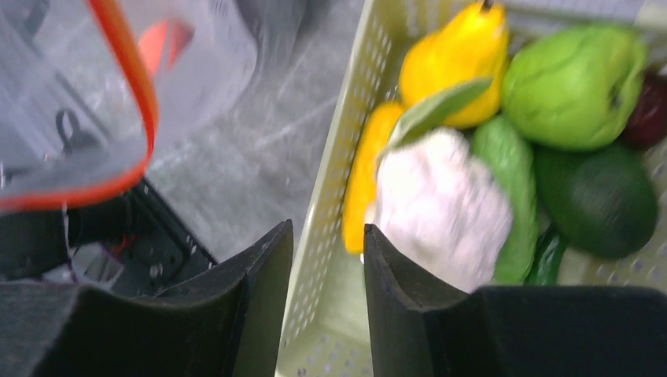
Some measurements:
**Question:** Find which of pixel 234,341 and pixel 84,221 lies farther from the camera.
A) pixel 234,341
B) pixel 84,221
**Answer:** B

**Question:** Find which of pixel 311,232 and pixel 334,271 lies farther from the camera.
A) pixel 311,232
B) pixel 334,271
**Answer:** B

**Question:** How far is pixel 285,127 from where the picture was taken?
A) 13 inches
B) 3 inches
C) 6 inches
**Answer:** A

